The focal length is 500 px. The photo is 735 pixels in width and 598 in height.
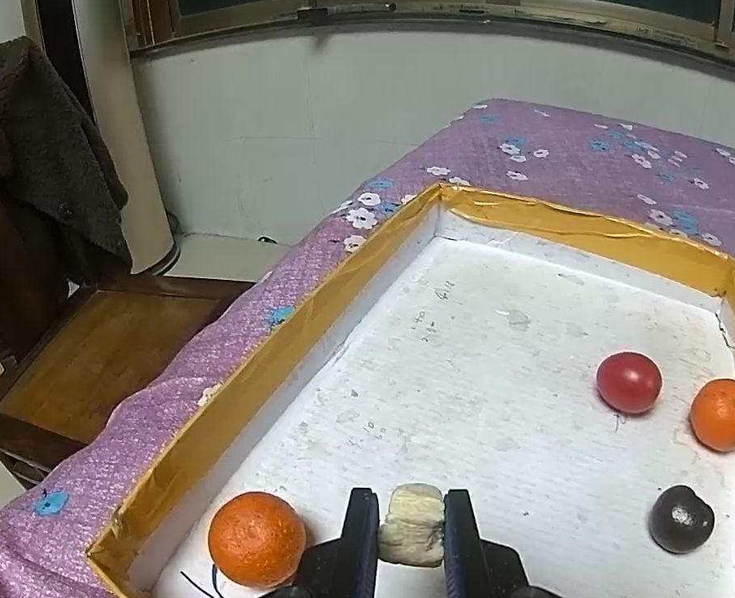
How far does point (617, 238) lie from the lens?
11.58 inches

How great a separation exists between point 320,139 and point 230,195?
477mm

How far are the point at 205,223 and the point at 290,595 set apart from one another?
204.3cm

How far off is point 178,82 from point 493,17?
3.643 feet

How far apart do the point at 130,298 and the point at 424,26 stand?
1.01 m

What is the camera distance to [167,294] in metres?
0.83

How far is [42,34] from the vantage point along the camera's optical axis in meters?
1.19

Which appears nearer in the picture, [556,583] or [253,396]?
[556,583]

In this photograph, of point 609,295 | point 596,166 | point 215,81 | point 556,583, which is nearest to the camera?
point 556,583

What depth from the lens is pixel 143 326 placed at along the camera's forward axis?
0.76 metres

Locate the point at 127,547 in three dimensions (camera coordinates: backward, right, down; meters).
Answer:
(-0.144, -0.085, 0.081)

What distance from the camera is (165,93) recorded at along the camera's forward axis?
167.8 centimetres

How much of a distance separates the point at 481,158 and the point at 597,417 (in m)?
0.34

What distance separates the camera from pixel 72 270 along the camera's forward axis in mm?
848

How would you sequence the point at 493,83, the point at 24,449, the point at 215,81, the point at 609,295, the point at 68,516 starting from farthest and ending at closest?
the point at 215,81, the point at 493,83, the point at 24,449, the point at 609,295, the point at 68,516

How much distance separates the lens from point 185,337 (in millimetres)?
730

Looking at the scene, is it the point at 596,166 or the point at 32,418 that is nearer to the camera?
the point at 596,166

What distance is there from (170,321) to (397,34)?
997 millimetres

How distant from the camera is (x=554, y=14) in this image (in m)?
1.12

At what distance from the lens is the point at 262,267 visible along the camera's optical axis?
1769mm

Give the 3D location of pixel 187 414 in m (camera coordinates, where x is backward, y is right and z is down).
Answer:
(-0.213, -0.082, 0.050)

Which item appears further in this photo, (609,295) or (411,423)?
(609,295)

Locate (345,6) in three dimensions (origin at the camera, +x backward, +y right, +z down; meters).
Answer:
(-1.304, -0.082, -0.867)
